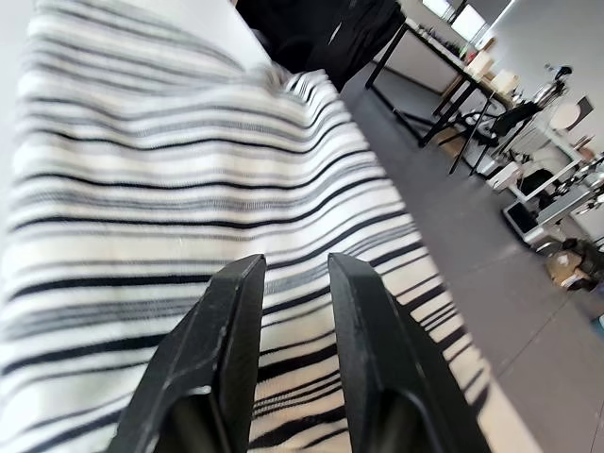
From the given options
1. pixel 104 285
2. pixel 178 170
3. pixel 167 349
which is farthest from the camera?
pixel 178 170

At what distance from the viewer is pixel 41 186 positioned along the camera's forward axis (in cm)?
10.6

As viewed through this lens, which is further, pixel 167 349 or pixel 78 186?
pixel 78 186

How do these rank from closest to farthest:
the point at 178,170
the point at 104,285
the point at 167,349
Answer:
the point at 167,349 → the point at 104,285 → the point at 178,170

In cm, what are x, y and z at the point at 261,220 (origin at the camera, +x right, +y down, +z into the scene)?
(-1.9, -1.2, 14.3)

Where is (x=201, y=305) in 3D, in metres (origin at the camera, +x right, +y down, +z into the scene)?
(-0.023, 0.014, 0.068)

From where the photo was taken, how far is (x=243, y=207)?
5.54 inches

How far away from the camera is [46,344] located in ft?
0.284

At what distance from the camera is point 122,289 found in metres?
0.103

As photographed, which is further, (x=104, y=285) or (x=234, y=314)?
(x=104, y=285)

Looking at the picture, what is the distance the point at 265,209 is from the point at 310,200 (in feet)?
0.084

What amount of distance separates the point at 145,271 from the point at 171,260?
0.010 metres

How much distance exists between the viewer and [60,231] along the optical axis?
0.338 ft

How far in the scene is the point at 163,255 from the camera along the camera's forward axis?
11.5 cm

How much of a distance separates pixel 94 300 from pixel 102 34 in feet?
0.506

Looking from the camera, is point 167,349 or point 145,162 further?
point 145,162

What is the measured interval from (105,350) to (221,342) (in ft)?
0.193

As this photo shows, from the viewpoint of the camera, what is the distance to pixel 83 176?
0.117 metres

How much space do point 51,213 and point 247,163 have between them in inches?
3.32

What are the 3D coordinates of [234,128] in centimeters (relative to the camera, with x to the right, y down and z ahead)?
(-3.6, -6.3, 15.6)

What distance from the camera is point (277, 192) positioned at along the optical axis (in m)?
0.152

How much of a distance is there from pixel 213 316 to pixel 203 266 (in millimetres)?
60

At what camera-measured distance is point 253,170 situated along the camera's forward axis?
0.495 ft
